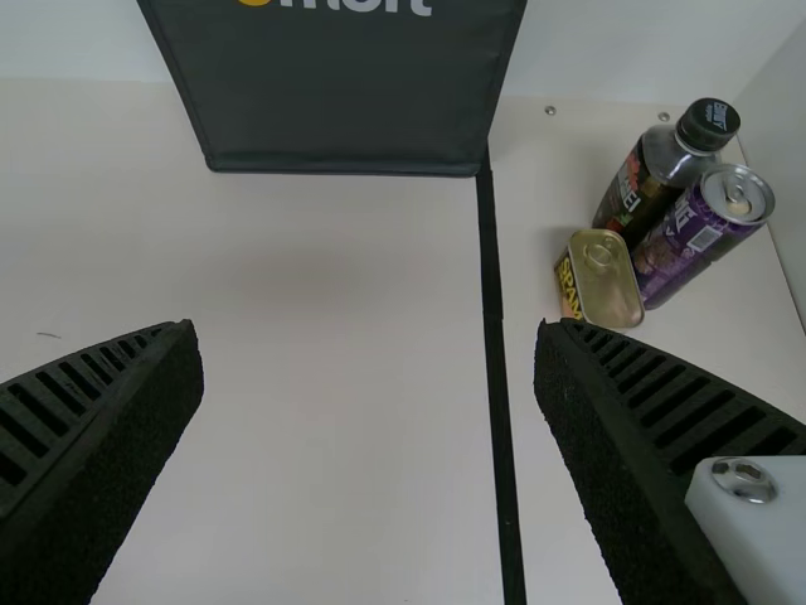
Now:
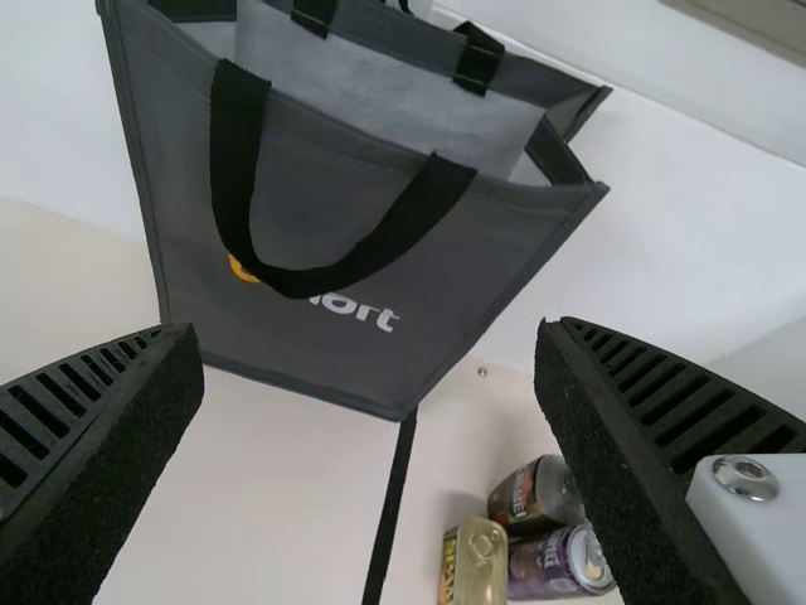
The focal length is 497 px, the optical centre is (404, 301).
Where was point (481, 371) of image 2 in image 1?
[549, 109]
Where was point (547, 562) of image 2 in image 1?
[679, 224]
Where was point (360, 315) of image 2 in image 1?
[390, 6]
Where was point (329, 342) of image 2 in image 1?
[368, 72]
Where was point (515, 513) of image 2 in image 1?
[628, 208]
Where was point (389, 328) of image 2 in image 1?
[427, 10]
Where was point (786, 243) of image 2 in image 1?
out of view
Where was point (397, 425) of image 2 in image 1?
[472, 179]
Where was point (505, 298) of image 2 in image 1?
out of view
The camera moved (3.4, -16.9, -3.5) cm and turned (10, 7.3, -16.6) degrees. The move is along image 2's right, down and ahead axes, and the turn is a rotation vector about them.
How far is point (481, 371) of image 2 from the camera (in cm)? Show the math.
Match in image 1: (549, 109)
Lens distortion: small
With the camera's turn undone = (549, 109) rotated by (-10, -7.3, 16.6) degrees = (511, 243)
Shift in y = 243 − 371 = -128 px
Pixels from centre = 243 − 301 = -58 px
Depth = (focal length × move down − pixels from centre × move ahead) ÷ shift = (497 × (-16.9) − (-58) × (-3.5)) ÷ (-128) = (-8399.3 − 203) ÷ (-128) = -8602.3 ÷ (-128) = 67.2 cm
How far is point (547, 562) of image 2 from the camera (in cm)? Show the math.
Match in image 1: (679, 224)
Lens distortion: small
With the camera's turn undone = (679, 224) rotated by (-10, -7.3, 16.6) degrees = (600, 380)
Shift in y = 380 − 562 = -182 px
Pixels from centre = 380 − 301 = 79 px
Depth = (focal length × move down − pixels from centre × move ahead) ÷ shift = (497 × (-16.9) − 79 × (-3.5)) ÷ (-182) = (-8399.3 − (-276.5)) ÷ (-182) = -8122.8 ÷ (-182) = 44.6 cm
